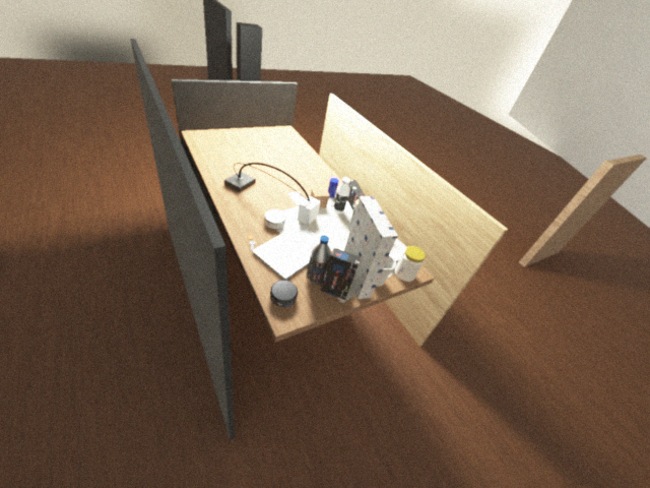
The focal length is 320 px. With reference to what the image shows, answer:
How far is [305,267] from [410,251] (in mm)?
372

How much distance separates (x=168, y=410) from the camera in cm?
130.1

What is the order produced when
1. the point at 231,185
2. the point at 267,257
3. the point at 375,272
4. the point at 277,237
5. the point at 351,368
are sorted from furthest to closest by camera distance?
the point at 351,368, the point at 231,185, the point at 277,237, the point at 267,257, the point at 375,272

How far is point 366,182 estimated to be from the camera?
1.839 meters

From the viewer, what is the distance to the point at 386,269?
1.032 metres

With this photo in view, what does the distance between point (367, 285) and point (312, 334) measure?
2.566ft

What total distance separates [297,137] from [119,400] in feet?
5.050

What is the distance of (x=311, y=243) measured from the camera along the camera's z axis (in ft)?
3.898

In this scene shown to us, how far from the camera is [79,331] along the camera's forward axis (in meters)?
1.471

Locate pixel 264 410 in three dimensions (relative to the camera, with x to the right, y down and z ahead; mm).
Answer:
(-261, 717, 1365)

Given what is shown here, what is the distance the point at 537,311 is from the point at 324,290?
1.792 metres

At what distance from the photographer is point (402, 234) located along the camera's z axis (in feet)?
5.452

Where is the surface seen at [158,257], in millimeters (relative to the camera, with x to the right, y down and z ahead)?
(-982, 81, 1870)

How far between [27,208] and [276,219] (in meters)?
1.828

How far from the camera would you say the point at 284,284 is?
996 mm

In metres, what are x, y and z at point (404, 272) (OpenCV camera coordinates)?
(0.282, 0.102, 1.118)

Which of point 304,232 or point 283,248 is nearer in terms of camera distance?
point 283,248

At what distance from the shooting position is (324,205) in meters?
1.381

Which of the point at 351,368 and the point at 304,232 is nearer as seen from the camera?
the point at 304,232

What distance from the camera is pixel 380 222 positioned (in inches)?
35.72

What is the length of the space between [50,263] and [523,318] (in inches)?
110.32

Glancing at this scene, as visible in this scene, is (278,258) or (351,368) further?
(351,368)

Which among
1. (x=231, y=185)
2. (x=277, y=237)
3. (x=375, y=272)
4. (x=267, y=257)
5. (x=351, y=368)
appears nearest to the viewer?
(x=375, y=272)
